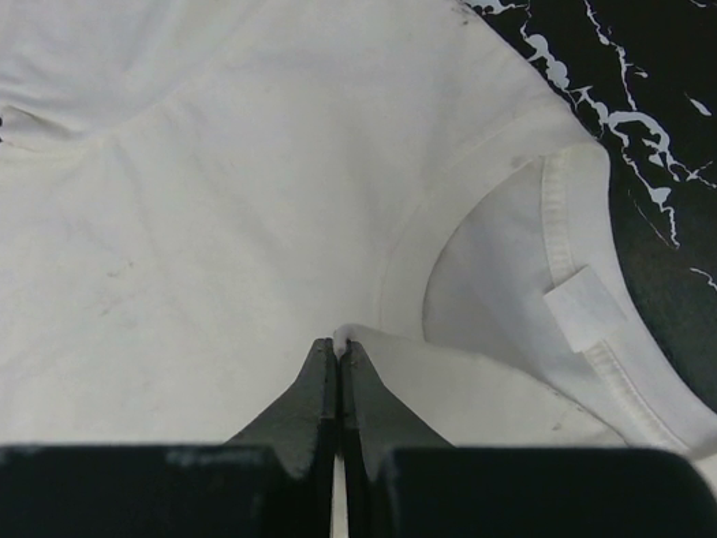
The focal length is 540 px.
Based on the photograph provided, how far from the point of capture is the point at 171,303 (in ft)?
0.987

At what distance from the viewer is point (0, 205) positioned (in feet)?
1.076

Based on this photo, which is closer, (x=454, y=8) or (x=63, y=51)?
(x=454, y=8)

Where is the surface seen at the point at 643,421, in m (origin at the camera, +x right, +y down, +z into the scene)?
(0.130, 0.070, 0.244)

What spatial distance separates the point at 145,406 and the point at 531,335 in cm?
22.0

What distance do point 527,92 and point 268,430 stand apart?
8.56 inches

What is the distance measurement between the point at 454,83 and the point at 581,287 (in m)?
0.113

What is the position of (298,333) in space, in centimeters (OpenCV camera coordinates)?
(-3.2, 3.4, 28.2)

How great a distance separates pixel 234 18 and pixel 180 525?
0.298 metres

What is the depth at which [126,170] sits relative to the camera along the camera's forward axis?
30.4cm

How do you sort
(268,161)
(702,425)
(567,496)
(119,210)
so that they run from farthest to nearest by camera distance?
(119,210)
(268,161)
(702,425)
(567,496)

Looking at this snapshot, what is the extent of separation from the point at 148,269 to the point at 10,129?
12.9cm

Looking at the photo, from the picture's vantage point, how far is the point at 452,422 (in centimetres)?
26.2

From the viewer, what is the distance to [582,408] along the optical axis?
0.250 metres

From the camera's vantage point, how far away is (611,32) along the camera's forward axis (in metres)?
0.241

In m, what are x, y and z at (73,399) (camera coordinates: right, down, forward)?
(-0.176, 0.080, 0.321)

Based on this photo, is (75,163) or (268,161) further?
(75,163)

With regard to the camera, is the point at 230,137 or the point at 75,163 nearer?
the point at 230,137

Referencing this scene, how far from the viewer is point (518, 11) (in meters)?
0.250

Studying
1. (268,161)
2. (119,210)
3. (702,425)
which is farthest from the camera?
(119,210)

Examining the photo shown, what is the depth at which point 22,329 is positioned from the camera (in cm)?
32.8

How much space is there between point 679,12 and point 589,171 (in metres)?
0.075

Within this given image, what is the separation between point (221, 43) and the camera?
28.5cm
